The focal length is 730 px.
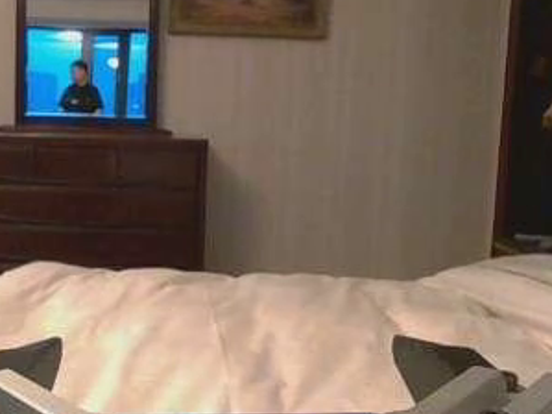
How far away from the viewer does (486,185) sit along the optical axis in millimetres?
3926

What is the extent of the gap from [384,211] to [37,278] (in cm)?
253.6

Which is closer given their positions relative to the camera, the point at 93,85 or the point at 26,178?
the point at 26,178

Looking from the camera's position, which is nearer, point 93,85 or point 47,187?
point 47,187

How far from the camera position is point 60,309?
138.6cm

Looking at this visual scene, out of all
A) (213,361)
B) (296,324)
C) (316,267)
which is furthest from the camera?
(316,267)

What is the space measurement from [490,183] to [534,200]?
0.28m

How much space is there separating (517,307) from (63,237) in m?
2.12

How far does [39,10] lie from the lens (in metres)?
3.36

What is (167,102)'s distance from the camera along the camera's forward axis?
11.687 feet

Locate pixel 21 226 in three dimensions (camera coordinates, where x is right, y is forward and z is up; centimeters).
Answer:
(-109.9, 306.0, -8.6)

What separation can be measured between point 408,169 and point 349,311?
243.3 cm

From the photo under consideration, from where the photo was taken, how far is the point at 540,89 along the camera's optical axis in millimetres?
3658

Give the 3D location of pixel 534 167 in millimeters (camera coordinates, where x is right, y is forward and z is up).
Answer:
(1242, 3691, 194)

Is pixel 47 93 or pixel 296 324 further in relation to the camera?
pixel 47 93

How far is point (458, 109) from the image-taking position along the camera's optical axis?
3848 mm

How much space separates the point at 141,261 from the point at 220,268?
62.2 cm

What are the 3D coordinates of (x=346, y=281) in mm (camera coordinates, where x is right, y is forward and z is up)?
(163, 1770, -177)

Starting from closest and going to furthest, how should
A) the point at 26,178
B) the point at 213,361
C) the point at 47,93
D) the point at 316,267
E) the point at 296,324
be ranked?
the point at 213,361 → the point at 296,324 → the point at 26,178 → the point at 47,93 → the point at 316,267

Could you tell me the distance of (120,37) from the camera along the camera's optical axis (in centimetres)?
346.0

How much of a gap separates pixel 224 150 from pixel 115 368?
2622mm

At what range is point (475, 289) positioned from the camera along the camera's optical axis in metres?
1.67

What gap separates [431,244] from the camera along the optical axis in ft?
12.83
